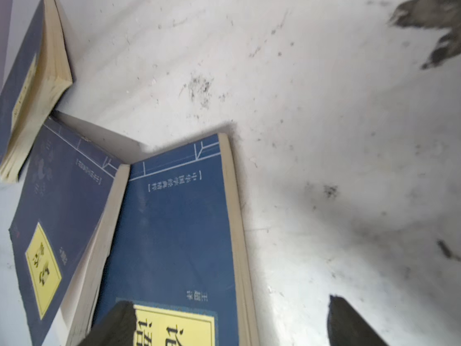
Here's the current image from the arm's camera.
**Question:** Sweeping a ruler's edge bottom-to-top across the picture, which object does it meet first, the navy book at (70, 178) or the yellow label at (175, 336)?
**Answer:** the yellow label

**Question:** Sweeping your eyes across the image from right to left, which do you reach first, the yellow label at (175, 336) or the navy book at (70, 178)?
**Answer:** the yellow label

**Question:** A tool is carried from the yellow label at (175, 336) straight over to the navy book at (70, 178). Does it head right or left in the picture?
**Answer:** left

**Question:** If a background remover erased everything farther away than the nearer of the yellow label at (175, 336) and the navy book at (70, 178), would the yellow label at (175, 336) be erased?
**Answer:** no

